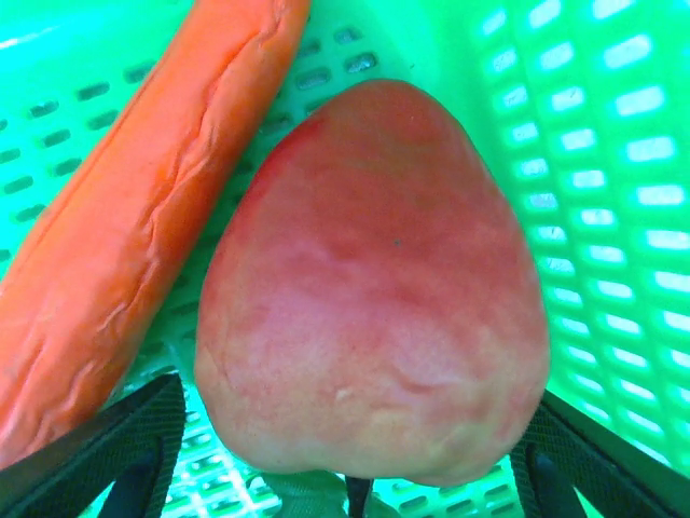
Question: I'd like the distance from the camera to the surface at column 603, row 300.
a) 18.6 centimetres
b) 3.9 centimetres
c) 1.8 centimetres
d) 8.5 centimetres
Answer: d

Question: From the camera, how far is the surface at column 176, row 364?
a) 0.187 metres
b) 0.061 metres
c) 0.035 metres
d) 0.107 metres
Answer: d

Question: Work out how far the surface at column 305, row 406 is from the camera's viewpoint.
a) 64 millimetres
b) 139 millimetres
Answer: a

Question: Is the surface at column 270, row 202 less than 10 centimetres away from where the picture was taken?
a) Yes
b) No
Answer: a

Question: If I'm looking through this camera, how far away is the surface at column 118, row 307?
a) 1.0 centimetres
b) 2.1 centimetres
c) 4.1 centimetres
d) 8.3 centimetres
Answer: d

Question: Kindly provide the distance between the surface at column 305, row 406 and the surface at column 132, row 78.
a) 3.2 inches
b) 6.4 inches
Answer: a

